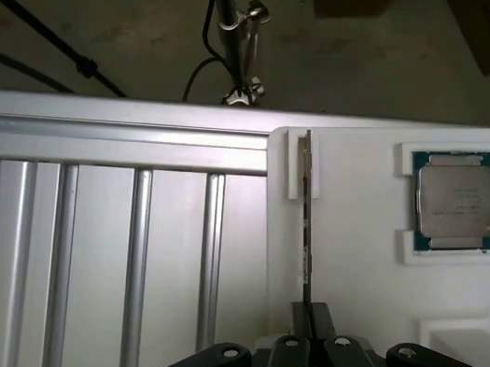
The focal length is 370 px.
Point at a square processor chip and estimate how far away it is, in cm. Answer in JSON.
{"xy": [455, 190], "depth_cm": 19.3}
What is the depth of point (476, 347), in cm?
18.8
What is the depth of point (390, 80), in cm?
109.9
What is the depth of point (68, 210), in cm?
19.7
